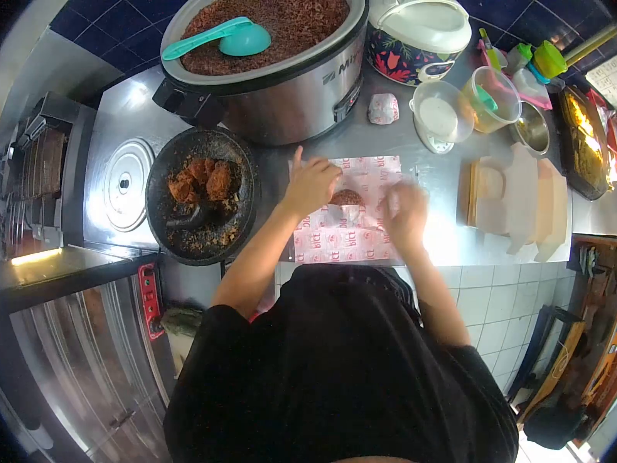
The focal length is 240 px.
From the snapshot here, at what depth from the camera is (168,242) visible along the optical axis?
1.789 ft

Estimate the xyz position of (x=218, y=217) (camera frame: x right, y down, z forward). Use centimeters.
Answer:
(-21.8, -3.4, 55.1)

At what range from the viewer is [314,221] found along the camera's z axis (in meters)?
0.57

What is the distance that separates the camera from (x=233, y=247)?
1.688ft

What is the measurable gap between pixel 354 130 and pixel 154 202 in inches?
21.90

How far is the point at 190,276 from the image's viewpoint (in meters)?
0.65

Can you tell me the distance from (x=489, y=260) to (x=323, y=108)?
0.59m

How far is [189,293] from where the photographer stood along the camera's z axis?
2.124 feet

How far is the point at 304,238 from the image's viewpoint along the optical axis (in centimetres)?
57.2

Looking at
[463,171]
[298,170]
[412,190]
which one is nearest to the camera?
[412,190]

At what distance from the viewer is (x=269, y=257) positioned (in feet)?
1.35

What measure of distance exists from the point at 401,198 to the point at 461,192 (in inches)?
11.05

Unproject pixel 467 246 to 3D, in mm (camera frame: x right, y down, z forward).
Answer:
(424, 40, 531)

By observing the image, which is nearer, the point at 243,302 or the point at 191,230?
the point at 243,302

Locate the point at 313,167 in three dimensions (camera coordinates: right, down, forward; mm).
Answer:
(9, -125, 457)

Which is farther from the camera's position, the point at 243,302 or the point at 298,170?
the point at 298,170

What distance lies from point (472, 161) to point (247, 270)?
0.60 meters

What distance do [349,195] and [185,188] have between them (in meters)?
0.40

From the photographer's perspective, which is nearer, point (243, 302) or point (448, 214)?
point (243, 302)

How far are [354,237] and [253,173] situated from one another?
27.5cm

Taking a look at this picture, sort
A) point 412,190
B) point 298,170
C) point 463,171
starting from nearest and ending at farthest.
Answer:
point 412,190 < point 298,170 < point 463,171

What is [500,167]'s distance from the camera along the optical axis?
462mm

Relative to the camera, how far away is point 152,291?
571 mm
